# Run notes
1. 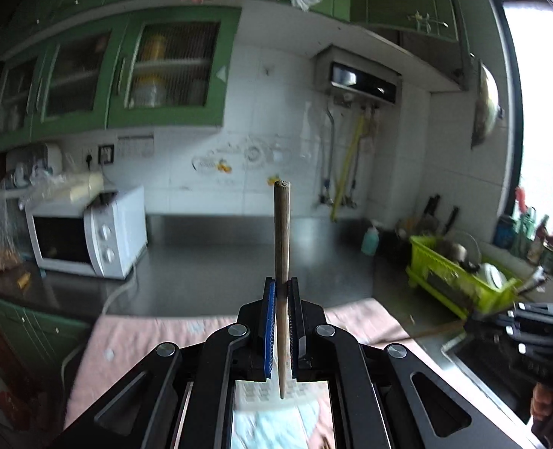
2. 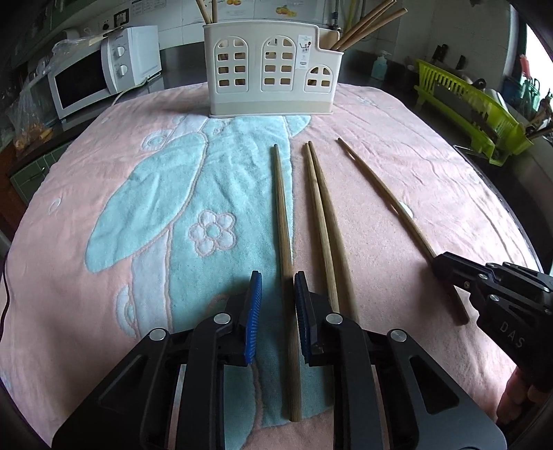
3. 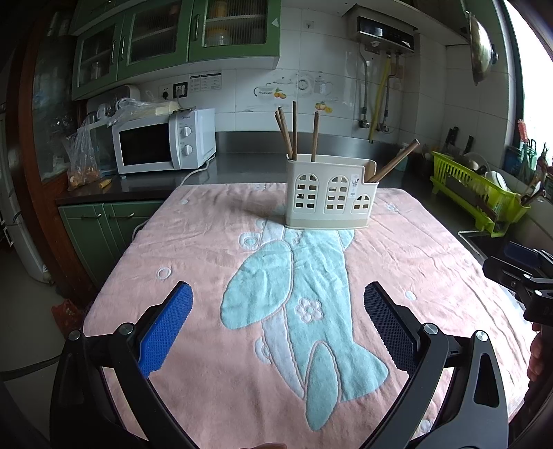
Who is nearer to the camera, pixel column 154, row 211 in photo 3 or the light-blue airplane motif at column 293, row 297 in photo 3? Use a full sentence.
Pixel column 154, row 211 in photo 3 and the light-blue airplane motif at column 293, row 297 in photo 3 differ in depth, and the closer of them is the light-blue airplane motif at column 293, row 297 in photo 3.
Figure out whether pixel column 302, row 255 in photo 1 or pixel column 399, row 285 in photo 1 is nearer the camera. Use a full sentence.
Between pixel column 399, row 285 in photo 1 and pixel column 302, row 255 in photo 1, the one that comes first in depth is pixel column 399, row 285 in photo 1.
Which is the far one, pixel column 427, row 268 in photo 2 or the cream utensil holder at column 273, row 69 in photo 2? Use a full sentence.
Ranking pixel column 427, row 268 in photo 2 and the cream utensil holder at column 273, row 69 in photo 2 by depth, the farther comes out as the cream utensil holder at column 273, row 69 in photo 2.
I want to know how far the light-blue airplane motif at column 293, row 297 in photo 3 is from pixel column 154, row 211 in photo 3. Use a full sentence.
Between the light-blue airplane motif at column 293, row 297 in photo 3 and pixel column 154, row 211 in photo 3, the distance is 645 millimeters.
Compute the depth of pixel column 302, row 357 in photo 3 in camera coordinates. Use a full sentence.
Seen from the camera, pixel column 302, row 357 in photo 3 lies at a depth of 214 millimeters.
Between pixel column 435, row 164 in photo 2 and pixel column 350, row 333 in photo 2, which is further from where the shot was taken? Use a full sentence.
Of pixel column 350, row 333 in photo 2 and pixel column 435, row 164 in photo 2, the one sitting further away is pixel column 435, row 164 in photo 2.
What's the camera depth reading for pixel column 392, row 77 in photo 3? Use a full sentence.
The distance from the camera to pixel column 392, row 77 in photo 3 comes out to 901 millimeters.
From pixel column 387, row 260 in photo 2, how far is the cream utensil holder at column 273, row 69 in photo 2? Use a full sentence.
distance from pixel column 387, row 260 in photo 2 to the cream utensil holder at column 273, row 69 in photo 2 is roughly 266 millimeters
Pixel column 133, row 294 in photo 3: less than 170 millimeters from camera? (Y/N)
N
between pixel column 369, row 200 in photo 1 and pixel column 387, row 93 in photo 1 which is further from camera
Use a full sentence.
Of pixel column 369, row 200 in photo 1 and pixel column 387, row 93 in photo 1, the one with the larger depth is pixel column 369, row 200 in photo 1.
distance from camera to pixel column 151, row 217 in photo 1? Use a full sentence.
Seen from the camera, pixel column 151, row 217 in photo 1 lies at a depth of 924 millimeters.
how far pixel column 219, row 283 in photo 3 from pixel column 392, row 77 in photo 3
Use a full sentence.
Going straight from pixel column 219, row 283 in photo 3 to pixel column 392, row 77 in photo 3 covers 1358 millimeters.
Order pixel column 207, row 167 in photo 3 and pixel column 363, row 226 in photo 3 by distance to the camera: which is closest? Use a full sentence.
Of pixel column 207, row 167 in photo 3 and pixel column 363, row 226 in photo 3, the lower depth value goes to pixel column 363, row 226 in photo 3.
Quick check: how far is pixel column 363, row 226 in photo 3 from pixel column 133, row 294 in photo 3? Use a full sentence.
The straight-line distance between pixel column 363, row 226 in photo 3 and pixel column 133, row 294 in photo 3 is 478 millimeters.
